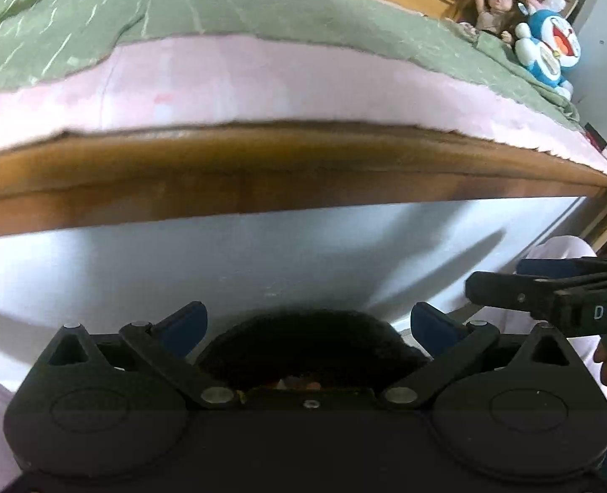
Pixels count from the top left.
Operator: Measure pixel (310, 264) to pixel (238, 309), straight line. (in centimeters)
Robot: 9.6 cm
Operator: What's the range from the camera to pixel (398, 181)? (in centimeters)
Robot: 20.4 cm
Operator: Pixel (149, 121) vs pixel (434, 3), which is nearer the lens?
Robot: pixel (149, 121)
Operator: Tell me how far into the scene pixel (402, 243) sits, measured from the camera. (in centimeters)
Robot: 33.9 cm
